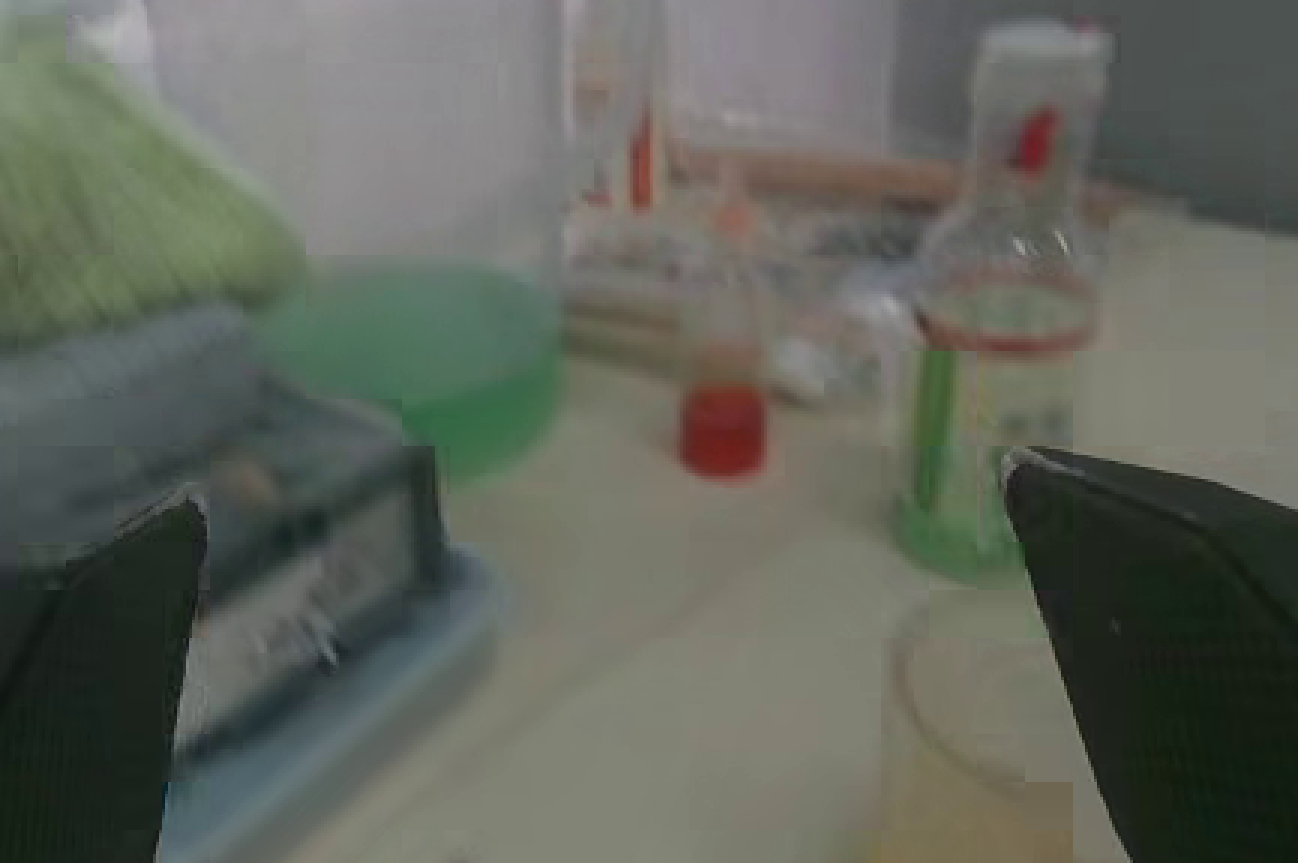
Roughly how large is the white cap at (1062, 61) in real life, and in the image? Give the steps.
True span: about 3.9 cm
Edges: (978, 53), (1110, 67)
Apparent span = sqrt((1110 - 978)^2 + (67 - 53)^2) = 133 px
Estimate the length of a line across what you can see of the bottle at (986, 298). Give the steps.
True span: about 6.0 cm
Edges: (912, 292), (1094, 309)
Apparent span = sqrt((1094 - 912)^2 + (309 - 292)^2) = 183 px
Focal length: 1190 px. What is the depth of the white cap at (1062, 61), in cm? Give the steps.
Depth = focal length * true span / apparent span = 1190 * 3.9 / 133 = 34.9 cm
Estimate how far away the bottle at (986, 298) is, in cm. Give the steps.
Depth = focal length * true span / apparent span = 1190 * 6.0 / 183 = 39.0 cm
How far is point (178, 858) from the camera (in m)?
0.320
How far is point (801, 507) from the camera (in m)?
0.504
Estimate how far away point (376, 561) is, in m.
0.380
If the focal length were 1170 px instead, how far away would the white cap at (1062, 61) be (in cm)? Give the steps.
Depth = focal length * true span / apparent span = 1170 * 3.9 / 133 = 34.3 cm
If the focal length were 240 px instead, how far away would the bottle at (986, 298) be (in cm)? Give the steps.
Depth = focal length * true span / apparent span = 240 * 6.0 / 183 = 7.9 cm
